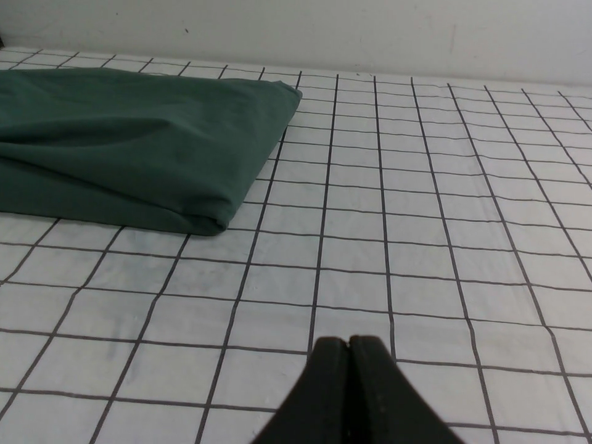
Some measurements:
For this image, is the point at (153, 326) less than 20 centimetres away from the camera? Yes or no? No
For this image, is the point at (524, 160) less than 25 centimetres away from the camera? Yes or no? No
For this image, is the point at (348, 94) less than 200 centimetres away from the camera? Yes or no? Yes
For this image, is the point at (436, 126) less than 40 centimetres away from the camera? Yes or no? No
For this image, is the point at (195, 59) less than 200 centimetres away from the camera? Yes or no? Yes
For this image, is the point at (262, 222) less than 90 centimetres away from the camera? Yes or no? Yes
